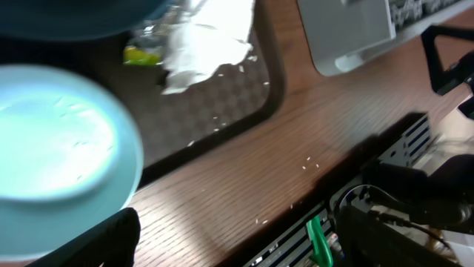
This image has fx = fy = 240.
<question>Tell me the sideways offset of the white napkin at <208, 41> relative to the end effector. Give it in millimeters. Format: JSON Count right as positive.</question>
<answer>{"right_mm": -25}</answer>
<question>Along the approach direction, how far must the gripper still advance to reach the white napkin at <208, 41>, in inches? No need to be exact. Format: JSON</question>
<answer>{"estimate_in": 6}</answer>
